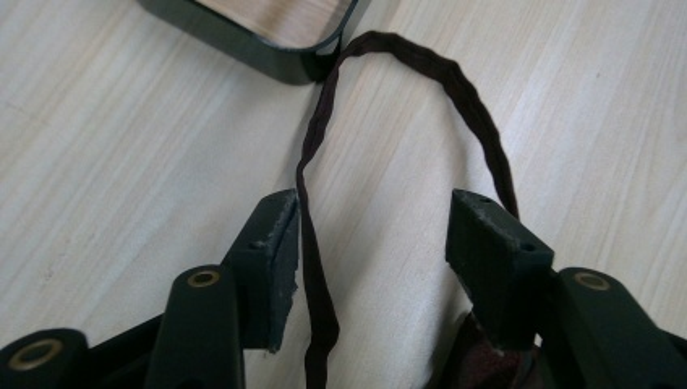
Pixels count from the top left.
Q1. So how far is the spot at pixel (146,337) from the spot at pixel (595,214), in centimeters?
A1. 18 cm

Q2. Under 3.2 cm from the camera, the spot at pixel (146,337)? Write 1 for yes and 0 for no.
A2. 0

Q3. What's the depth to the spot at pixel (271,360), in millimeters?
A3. 137 mm

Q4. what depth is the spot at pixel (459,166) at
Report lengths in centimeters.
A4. 15 cm

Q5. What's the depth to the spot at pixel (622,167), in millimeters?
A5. 163 mm

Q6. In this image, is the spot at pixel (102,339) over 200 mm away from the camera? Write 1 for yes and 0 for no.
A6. 0

